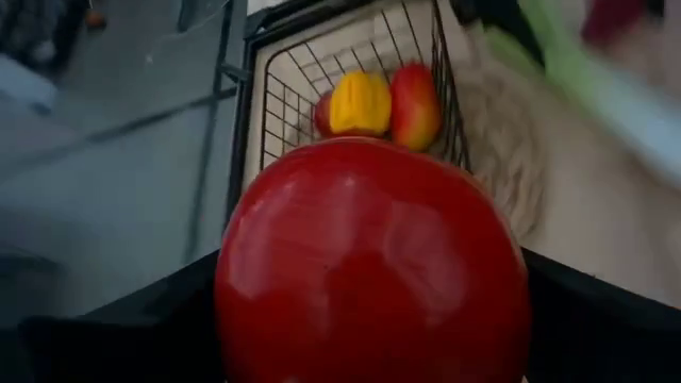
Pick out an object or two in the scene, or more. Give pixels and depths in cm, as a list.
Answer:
- red apple [371,265]: 6.4 cm

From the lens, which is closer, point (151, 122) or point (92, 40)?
point (151, 122)

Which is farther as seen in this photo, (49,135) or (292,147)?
(49,135)

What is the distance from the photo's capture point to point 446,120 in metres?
0.446

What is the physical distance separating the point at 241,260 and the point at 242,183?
0.540 metres

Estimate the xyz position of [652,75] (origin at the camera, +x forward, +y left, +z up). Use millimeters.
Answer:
(376, -342, 132)

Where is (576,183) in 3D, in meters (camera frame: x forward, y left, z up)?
(0.373, -0.255, 0.012)

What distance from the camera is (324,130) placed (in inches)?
18.43

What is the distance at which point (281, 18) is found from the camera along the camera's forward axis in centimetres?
68.2

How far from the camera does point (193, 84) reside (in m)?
2.568

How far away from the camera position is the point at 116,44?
3342mm

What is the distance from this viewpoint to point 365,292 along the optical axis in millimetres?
64

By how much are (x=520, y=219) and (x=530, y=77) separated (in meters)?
0.189

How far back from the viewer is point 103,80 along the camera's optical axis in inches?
126.13

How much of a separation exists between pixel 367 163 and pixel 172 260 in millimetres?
2273

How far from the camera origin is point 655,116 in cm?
32.7

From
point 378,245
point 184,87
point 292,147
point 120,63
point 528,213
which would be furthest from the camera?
point 120,63

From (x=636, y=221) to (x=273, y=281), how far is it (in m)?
0.411
